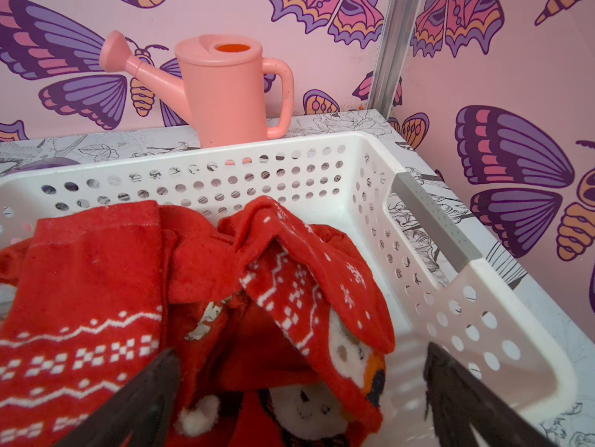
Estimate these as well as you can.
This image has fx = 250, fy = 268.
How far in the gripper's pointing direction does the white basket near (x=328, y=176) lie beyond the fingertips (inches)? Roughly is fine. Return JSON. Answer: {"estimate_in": 7}
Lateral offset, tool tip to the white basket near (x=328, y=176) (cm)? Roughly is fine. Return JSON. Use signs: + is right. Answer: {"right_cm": 3}
